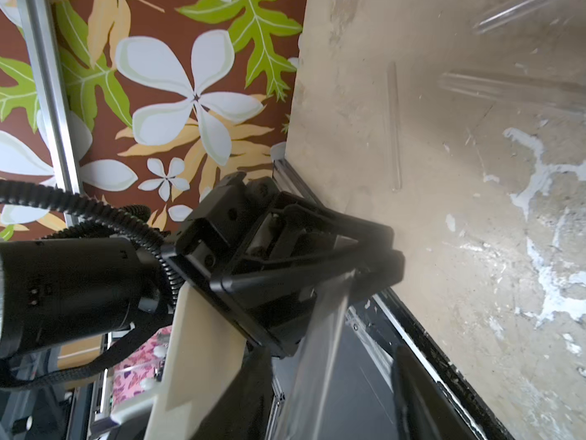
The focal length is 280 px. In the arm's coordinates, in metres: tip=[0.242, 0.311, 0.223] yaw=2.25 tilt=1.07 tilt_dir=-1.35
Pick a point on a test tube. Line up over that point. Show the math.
Test tube: at (572, 97)
Spot straight below the gripper: (580, 269)
Gap right in the image ≈ -0.008 m
Gap up in the image ≈ 0.117 m
Image right, in the arm's axes = (cos(yaw), sin(yaw)) = (cos(2.25), sin(2.25)) = (-0.628, 0.778)
Image up, in the arm's axes = (-sin(yaw), cos(yaw)) = (-0.778, -0.628)
Move = gap right × image right + gap up × image up = -0.008 × (-0.628, 0.778) + 0.117 × (-0.778, -0.628) = (-0.086, -0.080) m
Goal = tip + move = (0.242, 0.311) + (-0.086, -0.080) = (0.156, 0.231) m
Distance to move = √((-0.086)² + (-0.080)²) = 0.117 m
Lined up before moving (within 0.02 m)? 0.117 ≥ 0.02, so no
